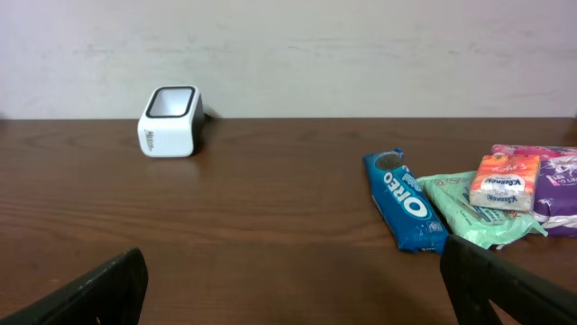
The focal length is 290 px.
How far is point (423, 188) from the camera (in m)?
0.37
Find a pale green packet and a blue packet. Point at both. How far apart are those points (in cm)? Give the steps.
Pale green packet: at (488, 226), depth ~ 29.3 cm
Blue packet: at (409, 216), depth ~ 31.3 cm
Difference across the image ~ 7.2 cm
Depth difference = 31.3 - 29.3 = 2.0 cm
Total distance = sqrt(difference across the image**2 + depth difference**2) = sqrt(7.2**2 + 2.0**2) = 7.5 cm
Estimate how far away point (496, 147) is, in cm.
39.0
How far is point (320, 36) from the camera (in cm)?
53.5
